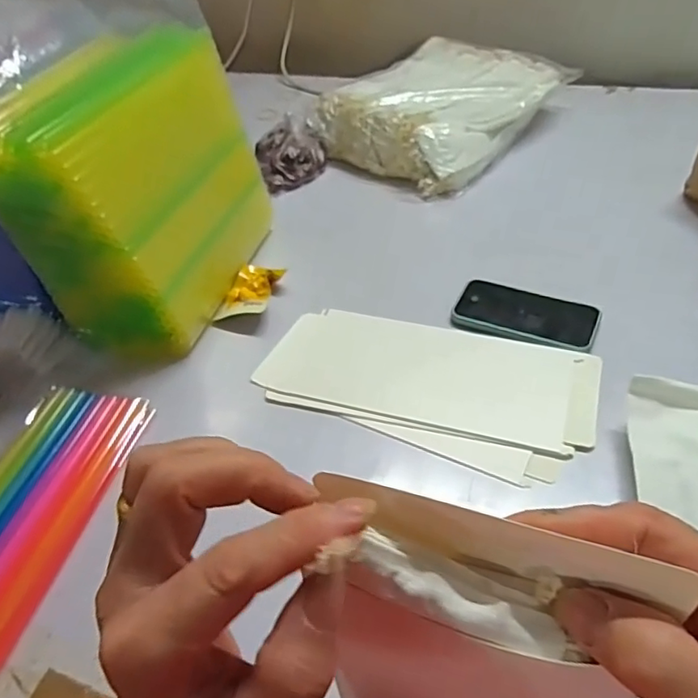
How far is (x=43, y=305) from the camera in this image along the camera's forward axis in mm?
695

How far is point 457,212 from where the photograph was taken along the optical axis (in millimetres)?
875

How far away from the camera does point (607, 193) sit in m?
0.870

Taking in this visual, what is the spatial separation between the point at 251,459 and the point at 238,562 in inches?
1.26

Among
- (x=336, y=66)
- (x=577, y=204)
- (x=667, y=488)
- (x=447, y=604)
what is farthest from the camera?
(x=336, y=66)

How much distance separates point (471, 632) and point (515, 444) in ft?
1.324

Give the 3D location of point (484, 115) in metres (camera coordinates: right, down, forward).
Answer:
(0.208, -0.360, 0.924)

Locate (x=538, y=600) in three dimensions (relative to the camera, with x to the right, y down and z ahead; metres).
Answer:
(0.061, 0.082, 0.183)

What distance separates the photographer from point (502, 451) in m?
0.557

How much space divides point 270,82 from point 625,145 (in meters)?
0.720

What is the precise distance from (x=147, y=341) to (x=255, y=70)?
2.845 ft

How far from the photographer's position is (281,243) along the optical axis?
2.702 ft

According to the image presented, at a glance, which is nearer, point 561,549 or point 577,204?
point 561,549

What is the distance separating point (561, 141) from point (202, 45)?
2.018ft

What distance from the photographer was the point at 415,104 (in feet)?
3.073

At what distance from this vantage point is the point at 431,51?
106.6 cm

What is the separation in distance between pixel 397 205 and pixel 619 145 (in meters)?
0.395

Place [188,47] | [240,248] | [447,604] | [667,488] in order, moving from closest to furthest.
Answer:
[447,604], [667,488], [188,47], [240,248]

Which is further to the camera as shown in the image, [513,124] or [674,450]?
[513,124]

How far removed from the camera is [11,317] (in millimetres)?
688

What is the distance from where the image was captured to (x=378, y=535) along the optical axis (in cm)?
18.7

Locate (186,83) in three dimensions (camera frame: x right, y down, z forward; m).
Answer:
(-0.183, -0.295, 0.664)

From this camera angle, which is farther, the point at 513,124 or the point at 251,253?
the point at 513,124
